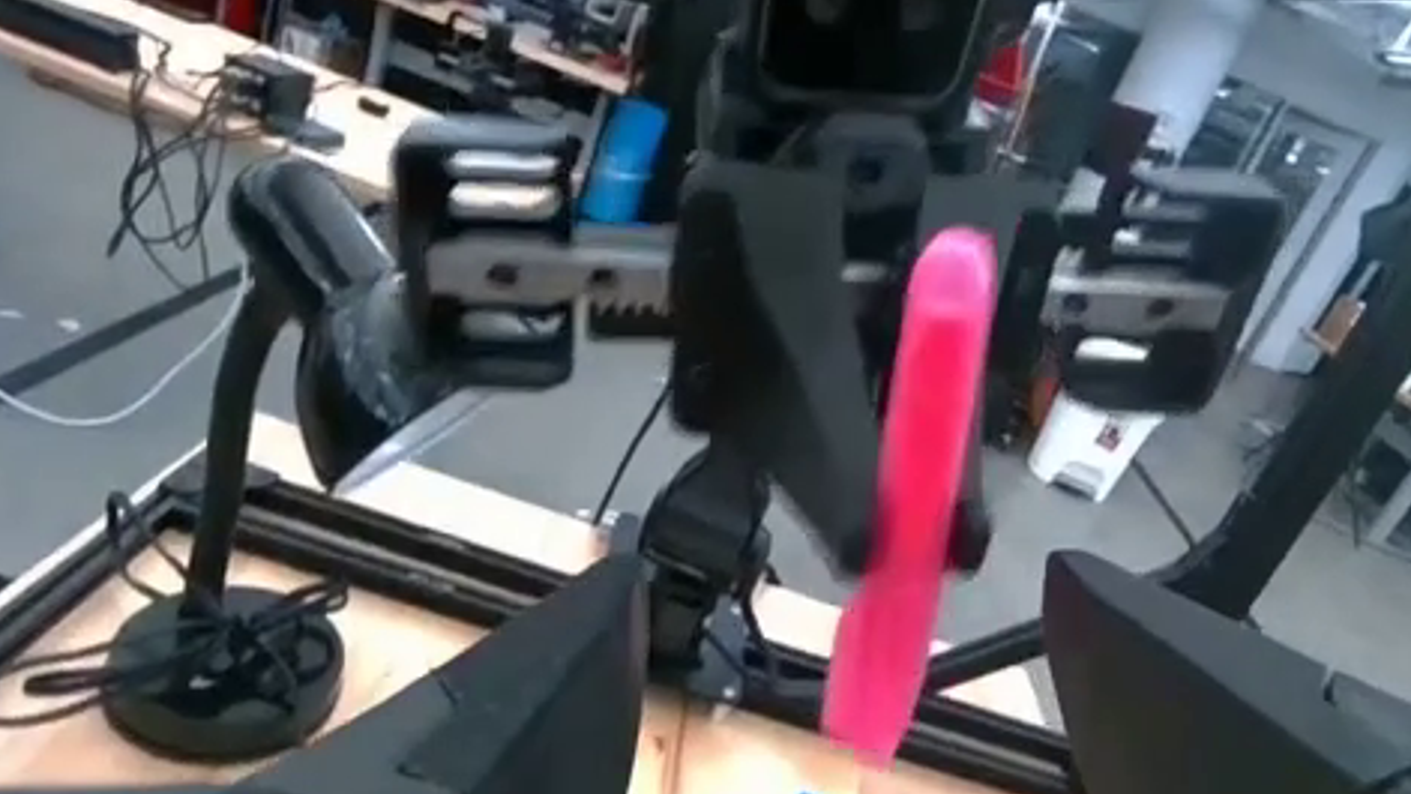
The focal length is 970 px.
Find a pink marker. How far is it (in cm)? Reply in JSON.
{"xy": [888, 624], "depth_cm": 14.3}
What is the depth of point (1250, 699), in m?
0.070
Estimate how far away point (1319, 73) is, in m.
4.825
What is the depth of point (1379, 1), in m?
4.724
